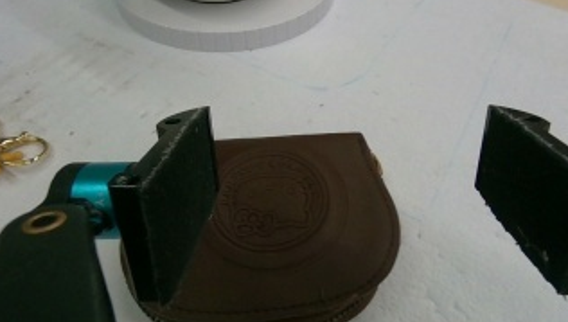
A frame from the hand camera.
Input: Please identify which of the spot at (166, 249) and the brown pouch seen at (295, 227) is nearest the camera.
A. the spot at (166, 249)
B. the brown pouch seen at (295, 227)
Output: A
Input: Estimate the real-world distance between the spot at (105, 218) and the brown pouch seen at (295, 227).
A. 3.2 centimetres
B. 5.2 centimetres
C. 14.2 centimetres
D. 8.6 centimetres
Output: D
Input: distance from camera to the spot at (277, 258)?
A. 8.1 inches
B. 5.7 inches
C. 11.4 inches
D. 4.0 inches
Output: B
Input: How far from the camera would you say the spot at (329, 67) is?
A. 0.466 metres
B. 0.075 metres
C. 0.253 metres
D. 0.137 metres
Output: C
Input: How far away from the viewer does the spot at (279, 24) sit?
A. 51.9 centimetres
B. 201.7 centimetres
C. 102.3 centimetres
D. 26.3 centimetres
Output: D
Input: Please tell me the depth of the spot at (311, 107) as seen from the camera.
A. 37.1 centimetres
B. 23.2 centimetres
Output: B
